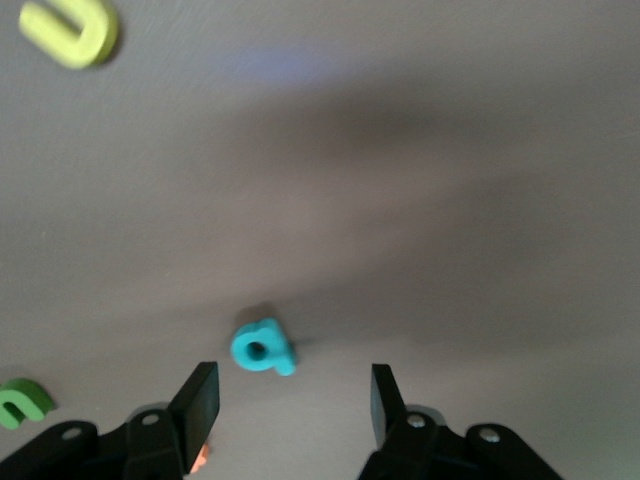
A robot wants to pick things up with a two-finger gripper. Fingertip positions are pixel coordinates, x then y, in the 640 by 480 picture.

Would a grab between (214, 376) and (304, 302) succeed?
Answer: Yes

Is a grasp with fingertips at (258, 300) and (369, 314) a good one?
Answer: No

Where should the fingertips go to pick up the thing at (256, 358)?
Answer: [[210, 342], [317, 355]]

